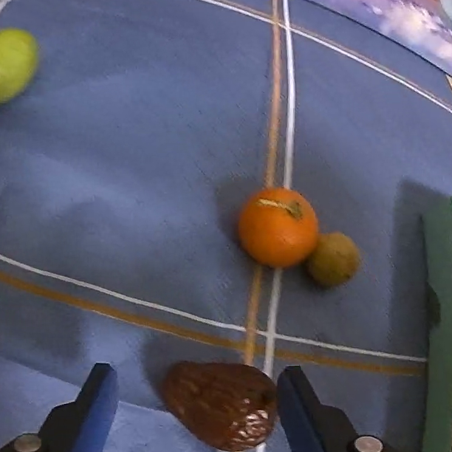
Measure how far the green fruit at <3, 61> and the orange at <277, 222> are from each other. Report lengths in cm. -> 15.2 cm.
Could you tell me the width of the orange at <277, 222>, in cm? -> 3.5 cm.
